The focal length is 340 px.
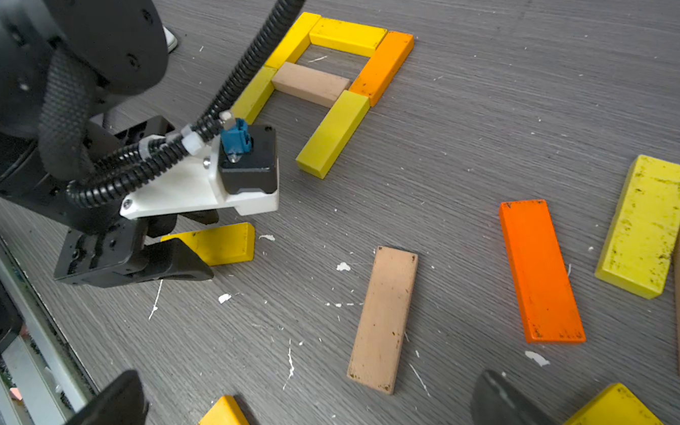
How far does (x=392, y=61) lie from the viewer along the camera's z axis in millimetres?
344

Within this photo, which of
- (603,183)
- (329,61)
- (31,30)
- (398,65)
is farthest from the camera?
(329,61)

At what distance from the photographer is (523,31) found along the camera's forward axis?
338 millimetres

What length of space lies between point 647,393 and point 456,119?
0.212 meters

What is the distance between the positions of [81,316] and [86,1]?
312mm

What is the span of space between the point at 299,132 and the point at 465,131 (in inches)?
6.38

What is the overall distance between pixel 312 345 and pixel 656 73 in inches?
13.36

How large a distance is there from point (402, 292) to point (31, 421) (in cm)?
33.6

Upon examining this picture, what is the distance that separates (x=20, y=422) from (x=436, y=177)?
1.345 ft

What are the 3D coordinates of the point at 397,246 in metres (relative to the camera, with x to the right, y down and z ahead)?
(0.044, 0.025, 0.273)

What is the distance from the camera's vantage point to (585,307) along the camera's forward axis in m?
0.229

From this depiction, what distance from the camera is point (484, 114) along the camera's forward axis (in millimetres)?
306

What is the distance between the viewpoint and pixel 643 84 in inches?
11.20

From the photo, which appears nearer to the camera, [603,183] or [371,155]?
[603,183]

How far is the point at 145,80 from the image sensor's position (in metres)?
0.129

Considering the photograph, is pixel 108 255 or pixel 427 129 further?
pixel 427 129

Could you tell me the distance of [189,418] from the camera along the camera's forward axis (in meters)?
0.256

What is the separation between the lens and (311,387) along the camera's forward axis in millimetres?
246

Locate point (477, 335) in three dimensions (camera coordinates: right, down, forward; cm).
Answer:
(9.0, 7.5, 23.6)

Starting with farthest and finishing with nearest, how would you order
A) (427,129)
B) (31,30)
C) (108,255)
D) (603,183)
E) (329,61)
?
1. (329,61)
2. (427,129)
3. (603,183)
4. (108,255)
5. (31,30)

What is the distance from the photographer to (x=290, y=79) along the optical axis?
370 mm

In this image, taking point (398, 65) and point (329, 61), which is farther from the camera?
point (329, 61)

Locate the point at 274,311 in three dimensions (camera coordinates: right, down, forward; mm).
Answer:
(-54, 74, 275)
